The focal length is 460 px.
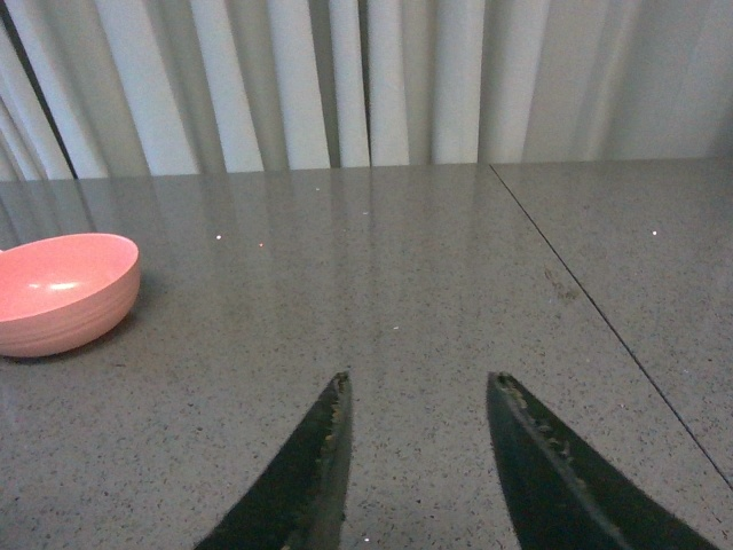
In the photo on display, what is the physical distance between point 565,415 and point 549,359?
0.05m

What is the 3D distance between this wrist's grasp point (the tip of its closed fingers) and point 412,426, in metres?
0.20

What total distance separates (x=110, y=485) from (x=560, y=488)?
270mm

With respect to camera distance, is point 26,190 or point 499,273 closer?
point 499,273

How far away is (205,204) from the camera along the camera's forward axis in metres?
0.62

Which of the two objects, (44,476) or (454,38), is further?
(454,38)

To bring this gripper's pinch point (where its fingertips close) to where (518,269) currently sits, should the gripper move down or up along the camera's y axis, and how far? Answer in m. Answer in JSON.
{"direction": "up", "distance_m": 0.033}

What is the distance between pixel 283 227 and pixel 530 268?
11.27 inches

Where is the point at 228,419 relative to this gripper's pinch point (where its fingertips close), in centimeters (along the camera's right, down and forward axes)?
(-9.7, 6.8, 19.4)

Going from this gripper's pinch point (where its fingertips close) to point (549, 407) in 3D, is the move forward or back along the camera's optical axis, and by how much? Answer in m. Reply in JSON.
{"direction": "forward", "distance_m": 0.192}

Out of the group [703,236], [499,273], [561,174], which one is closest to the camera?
[499,273]

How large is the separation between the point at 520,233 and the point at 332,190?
0.27m

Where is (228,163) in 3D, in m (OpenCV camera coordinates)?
(-0.225, -0.191, 0.739)

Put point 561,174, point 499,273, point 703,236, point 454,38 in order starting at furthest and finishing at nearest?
1. point 561,174
2. point 454,38
3. point 703,236
4. point 499,273

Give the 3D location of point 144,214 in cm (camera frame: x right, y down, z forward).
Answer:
(-29.3, -8.7, 59.9)

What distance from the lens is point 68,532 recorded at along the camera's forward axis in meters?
0.23

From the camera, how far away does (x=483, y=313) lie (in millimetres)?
385

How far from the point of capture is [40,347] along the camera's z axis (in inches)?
12.77

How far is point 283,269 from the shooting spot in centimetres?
46.1

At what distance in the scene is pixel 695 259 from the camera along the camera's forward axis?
450 millimetres

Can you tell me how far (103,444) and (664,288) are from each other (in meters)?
0.46

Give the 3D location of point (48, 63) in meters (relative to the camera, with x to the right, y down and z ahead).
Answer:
(-0.450, -0.307, 0.639)

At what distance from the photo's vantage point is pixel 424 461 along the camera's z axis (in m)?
0.26

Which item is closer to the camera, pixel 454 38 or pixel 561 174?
pixel 454 38

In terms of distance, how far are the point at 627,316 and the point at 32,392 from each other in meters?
0.46

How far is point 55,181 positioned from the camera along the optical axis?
2.398 feet

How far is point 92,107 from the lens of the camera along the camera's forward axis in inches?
27.35
